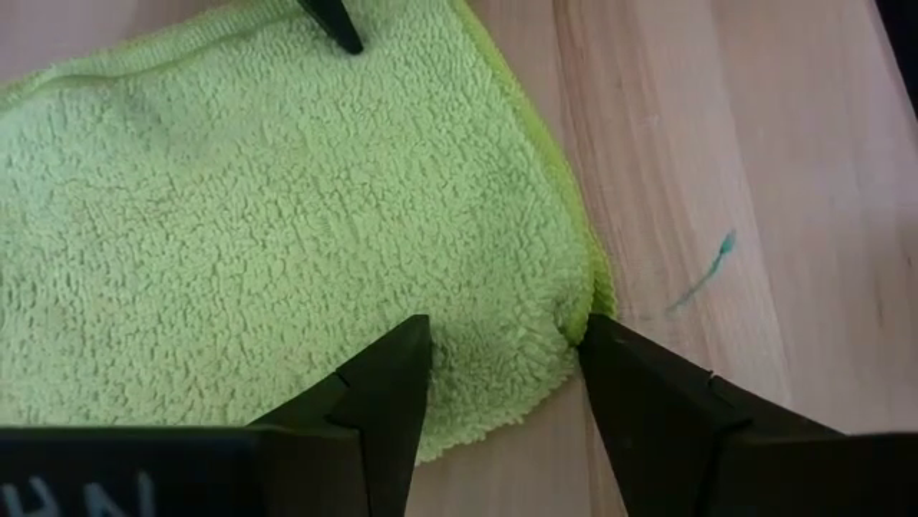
TCP delta to the green towel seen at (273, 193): 0.06 meters to the left, 0.03 meters up and 0.03 meters forward.
